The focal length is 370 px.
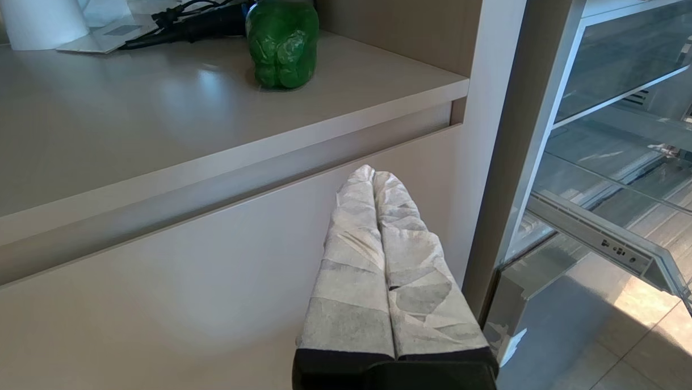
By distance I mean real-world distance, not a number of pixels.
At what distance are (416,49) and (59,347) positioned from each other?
0.44 metres

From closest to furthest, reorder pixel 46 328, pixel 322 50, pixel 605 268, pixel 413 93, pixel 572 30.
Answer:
pixel 46 328 → pixel 413 93 → pixel 572 30 → pixel 322 50 → pixel 605 268

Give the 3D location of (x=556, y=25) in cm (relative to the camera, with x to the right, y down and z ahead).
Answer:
(22.4, -18.0, 40.4)

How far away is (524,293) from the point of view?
583 mm

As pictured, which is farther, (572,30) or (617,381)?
(617,381)

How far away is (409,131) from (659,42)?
0.57m

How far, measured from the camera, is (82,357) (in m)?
0.28

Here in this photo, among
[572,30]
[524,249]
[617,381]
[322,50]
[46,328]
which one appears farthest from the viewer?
[617,381]

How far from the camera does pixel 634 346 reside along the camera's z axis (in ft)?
3.84

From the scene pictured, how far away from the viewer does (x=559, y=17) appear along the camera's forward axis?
39.8 centimetres

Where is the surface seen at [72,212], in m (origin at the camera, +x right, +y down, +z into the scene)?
(-0.171, 0.011, 0.228)

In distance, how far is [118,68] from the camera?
0.46 metres

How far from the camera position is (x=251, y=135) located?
0.947 ft

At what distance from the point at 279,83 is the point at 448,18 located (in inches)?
7.27

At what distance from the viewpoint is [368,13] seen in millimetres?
489

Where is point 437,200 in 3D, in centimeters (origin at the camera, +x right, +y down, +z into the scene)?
(11.1, 0.7, 46.0)

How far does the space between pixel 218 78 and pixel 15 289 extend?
268 millimetres

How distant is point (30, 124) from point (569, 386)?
1351 millimetres

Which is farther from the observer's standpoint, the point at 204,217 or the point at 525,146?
the point at 525,146

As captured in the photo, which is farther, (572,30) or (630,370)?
(630,370)

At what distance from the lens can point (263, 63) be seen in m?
0.34

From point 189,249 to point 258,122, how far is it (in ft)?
0.38

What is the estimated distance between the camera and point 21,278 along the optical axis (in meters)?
0.23
